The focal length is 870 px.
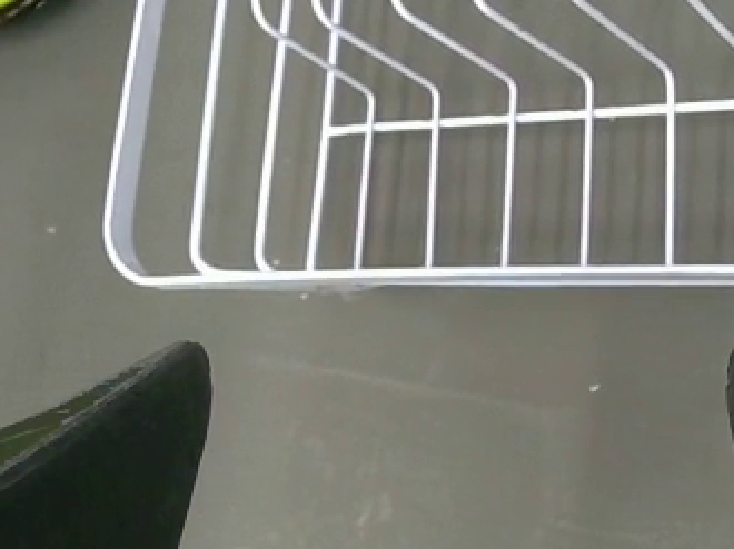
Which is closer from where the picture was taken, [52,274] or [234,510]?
[234,510]

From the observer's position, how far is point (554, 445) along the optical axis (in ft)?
1.040

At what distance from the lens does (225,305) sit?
39.3 centimetres

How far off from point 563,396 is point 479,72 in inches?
5.43

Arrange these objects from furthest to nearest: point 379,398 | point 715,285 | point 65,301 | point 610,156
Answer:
1. point 65,301
2. point 379,398
3. point 610,156
4. point 715,285

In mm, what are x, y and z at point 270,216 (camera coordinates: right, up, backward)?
(-41, 26, -391)

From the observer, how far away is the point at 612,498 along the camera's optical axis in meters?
0.304

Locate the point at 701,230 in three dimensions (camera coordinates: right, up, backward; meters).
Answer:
(0.122, 0.016, -0.306)

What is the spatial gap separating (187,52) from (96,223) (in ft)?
0.304

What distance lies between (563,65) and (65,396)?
0.269 metres

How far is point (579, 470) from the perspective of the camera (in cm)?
31.1

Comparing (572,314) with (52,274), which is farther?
(52,274)

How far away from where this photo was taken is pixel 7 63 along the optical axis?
483 millimetres

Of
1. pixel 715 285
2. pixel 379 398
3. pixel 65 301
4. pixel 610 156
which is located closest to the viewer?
pixel 715 285

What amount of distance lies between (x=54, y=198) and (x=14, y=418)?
10.6 centimetres

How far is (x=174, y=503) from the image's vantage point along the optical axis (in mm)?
137

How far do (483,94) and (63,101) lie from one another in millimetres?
226

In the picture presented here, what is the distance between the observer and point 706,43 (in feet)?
1.039

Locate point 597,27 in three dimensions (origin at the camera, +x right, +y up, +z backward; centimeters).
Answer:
(9.2, 9.9, -33.7)

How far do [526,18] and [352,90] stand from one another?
3.23 inches

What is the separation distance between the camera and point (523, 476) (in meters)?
0.320

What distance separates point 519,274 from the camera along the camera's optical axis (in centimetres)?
31.5

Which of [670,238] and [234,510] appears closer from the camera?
[670,238]
